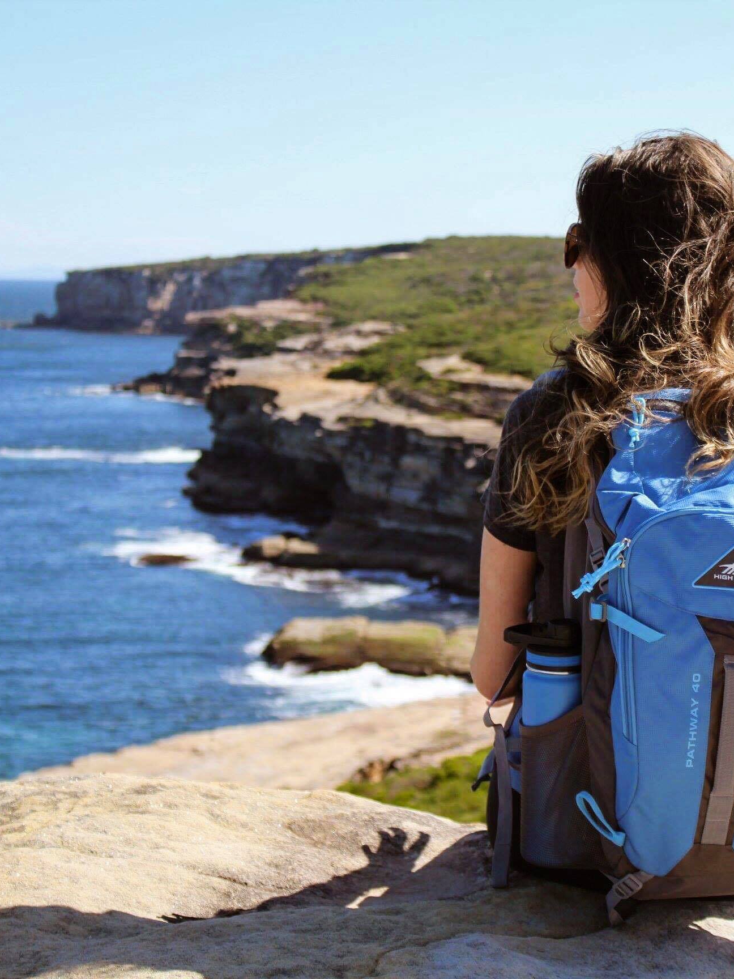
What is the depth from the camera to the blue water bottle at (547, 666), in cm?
250.4
